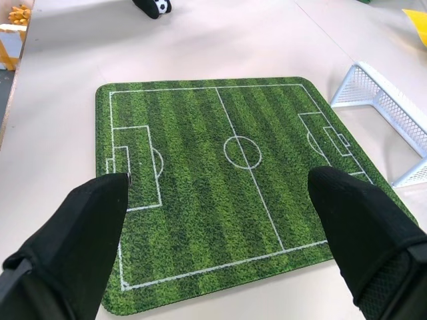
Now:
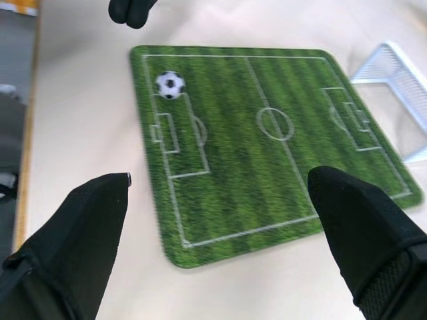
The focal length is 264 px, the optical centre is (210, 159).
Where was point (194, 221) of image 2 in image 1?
[137, 259]
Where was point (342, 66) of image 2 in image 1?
[320, 90]
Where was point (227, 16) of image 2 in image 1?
[202, 52]
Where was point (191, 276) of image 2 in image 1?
out of view
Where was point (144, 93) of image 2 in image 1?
[105, 128]
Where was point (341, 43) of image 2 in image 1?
[322, 69]
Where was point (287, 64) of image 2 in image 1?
[260, 92]
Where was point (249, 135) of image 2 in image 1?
[212, 165]
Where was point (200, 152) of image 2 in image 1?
[155, 184]
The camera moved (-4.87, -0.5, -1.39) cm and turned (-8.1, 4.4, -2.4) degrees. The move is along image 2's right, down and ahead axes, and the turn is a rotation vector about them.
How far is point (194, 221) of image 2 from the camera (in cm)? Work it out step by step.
In image 1: (137, 259)
Lens distortion: small
Corrected for the turn = (137, 259) rotated by (8.1, -4.4, 2.4) degrees = (115, 217)
Shift in x = 115 - 194 = -79 px
Pixels from centre = 115 - 210 = -95 px
Depth = (focal length * move right - pixels from centre * move ahead) / shift = (264 * (-4.87) - (-95) * (-1.39)) / (-79) = (-1285.68 - 132.05) / (-79) = -1417.73 / (-79) = 17.9 cm
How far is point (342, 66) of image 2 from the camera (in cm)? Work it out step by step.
In image 1: (320, 90)
Lens distortion: small
Corrected for the turn = (320, 90) rotated by (8.1, -4.4, 2.4) degrees = (305, 55)
Shift in x = 305 - 342 = -37 px
Pixels from centre = 305 - 210 = 95 px
Depth = (focal length * move right - pixels from centre * move ahead) / shift = (264 * (-4.87) - 95 * (-1.39)) / (-37) = (-1285.68 - (-132.05)) / (-37) = -1153.63 / (-37) = 31.2 cm
